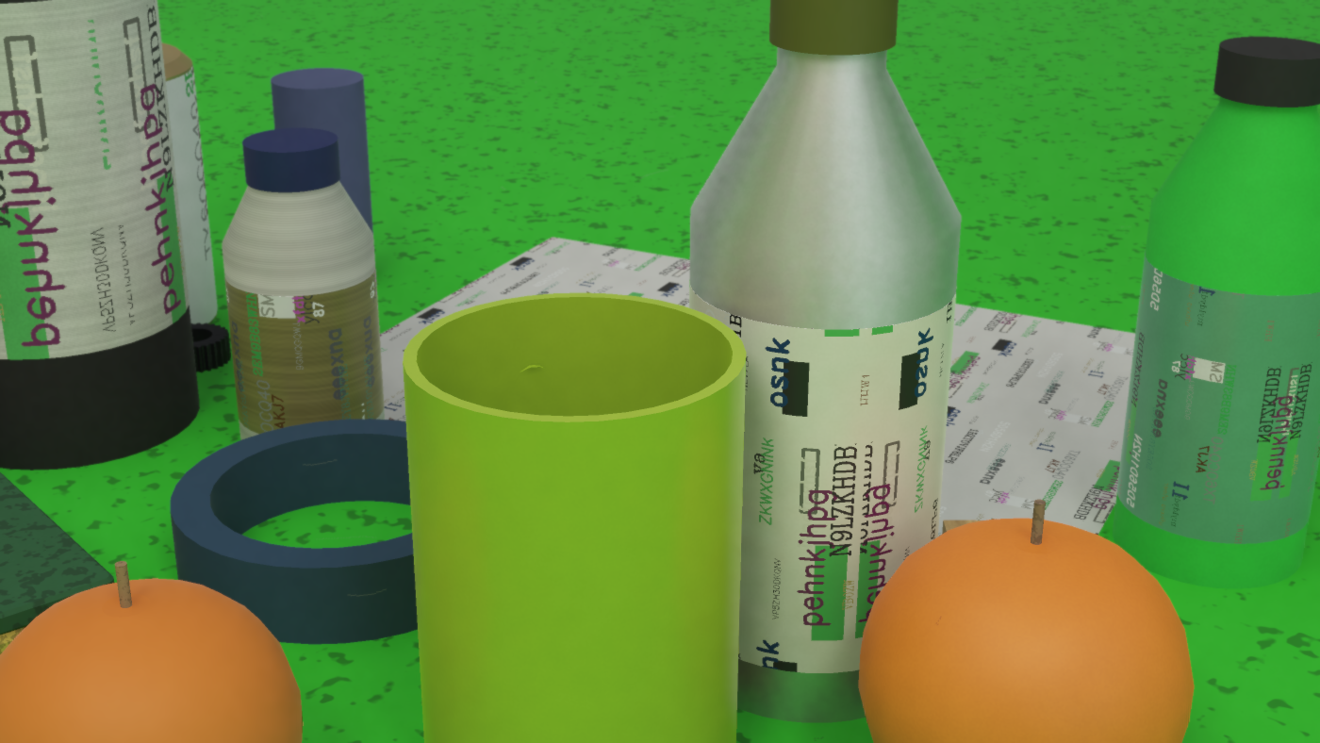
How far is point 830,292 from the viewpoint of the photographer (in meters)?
0.403

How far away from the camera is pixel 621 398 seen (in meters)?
0.433

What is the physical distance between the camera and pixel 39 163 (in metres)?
0.545

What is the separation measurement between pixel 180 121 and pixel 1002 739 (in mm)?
421

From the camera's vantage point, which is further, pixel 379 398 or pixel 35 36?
pixel 379 398

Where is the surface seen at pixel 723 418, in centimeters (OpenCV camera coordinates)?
(1.4, 1.0, 37.6)

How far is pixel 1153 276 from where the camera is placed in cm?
50.0

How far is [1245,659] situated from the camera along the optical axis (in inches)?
18.81

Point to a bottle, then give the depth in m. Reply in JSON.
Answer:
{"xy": [1230, 335], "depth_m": 0.485}

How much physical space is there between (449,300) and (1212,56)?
66.4 cm

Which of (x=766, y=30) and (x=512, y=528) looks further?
(x=766, y=30)

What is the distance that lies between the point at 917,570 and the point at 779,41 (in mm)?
126

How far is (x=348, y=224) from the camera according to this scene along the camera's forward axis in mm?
559

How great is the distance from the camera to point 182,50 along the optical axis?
1178 millimetres

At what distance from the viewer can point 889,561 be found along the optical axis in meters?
0.436

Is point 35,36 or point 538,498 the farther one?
point 35,36

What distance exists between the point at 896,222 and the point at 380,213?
483mm

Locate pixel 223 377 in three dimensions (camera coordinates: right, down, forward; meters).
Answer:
(-0.164, 0.002, 0.657)
